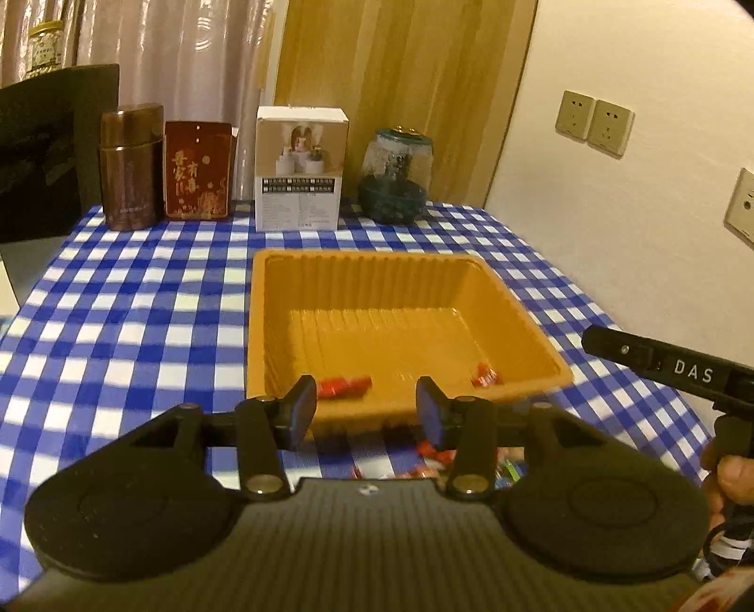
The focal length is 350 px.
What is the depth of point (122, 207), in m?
0.431
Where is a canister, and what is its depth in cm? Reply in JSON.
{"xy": [130, 170], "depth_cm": 41.1}
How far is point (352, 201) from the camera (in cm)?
66.2
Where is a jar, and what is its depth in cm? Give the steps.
Pixel: (396, 174)
Edge pixels: (362, 171), (430, 182)
Apparent size = √((430 - 362)² + (182 - 171)²) = 69 px
Physical size ≈ 12.0 cm
Distance from the camera = focal length · physical size / apparent size = 350 · 12.0 / 69 = 60.9 cm
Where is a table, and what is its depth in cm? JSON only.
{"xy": [142, 301], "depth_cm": 34.3}
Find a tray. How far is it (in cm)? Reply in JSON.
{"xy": [509, 301], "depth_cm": 35.6}
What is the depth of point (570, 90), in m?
0.505
